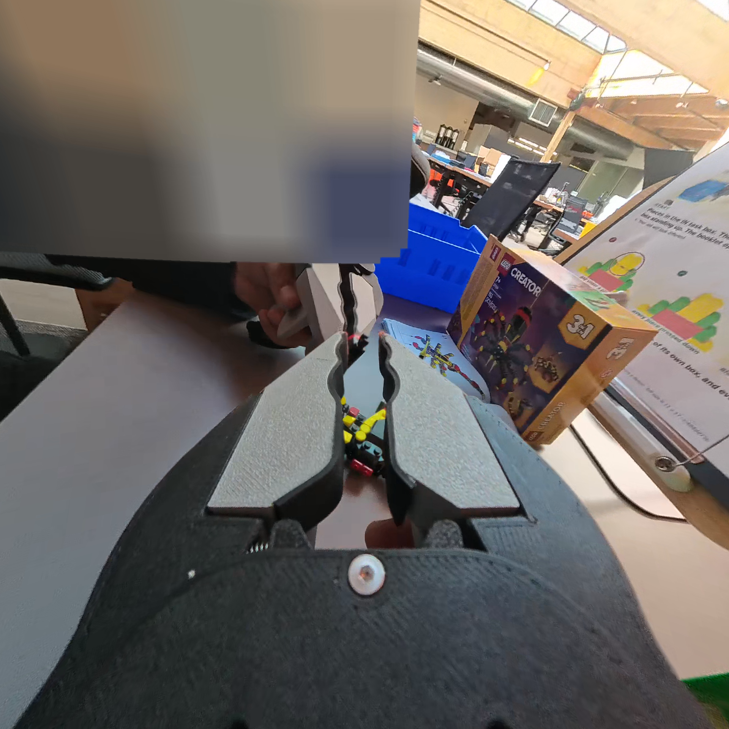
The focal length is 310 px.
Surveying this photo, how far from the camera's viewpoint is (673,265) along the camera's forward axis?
29.7cm

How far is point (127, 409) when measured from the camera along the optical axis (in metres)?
0.213

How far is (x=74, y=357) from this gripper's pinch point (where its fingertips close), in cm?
23.3

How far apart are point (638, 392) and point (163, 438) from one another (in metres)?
0.383

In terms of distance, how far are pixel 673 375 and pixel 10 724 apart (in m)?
0.432

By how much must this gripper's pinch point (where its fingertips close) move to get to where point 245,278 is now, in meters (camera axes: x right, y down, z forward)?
(-0.104, -0.061, 0.115)

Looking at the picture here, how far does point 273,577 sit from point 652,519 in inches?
14.72

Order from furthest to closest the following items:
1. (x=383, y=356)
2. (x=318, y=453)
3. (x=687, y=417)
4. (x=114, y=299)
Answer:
(x=114, y=299)
(x=687, y=417)
(x=383, y=356)
(x=318, y=453)

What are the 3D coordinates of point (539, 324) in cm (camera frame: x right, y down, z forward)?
(16.0, -3.6, 27.9)

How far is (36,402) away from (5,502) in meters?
0.069

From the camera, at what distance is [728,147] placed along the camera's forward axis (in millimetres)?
315

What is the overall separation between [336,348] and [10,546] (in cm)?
18.2

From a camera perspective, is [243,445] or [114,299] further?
[114,299]

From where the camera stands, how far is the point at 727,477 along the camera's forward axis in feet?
0.697

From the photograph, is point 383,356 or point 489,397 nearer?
point 383,356

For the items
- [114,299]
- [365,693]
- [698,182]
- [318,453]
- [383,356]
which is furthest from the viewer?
[114,299]

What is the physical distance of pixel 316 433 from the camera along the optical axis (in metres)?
0.081

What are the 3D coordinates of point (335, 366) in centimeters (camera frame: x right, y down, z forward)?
(-1.0, 0.1, 10.8)

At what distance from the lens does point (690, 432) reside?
0.772 ft

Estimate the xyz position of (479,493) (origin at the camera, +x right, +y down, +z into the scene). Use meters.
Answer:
(0.025, 0.028, 0.067)

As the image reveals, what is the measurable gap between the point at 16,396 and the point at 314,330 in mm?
383

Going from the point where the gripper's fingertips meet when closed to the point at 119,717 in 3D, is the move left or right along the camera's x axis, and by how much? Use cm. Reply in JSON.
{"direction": "left", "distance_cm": 2.9}

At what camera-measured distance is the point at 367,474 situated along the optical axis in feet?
0.697

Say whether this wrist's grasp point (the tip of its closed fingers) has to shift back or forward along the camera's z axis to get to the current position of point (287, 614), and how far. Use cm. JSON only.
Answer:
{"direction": "back", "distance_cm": 10.8}

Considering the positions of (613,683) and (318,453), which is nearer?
(613,683)

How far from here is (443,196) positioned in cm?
483.4

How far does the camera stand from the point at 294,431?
0.082m
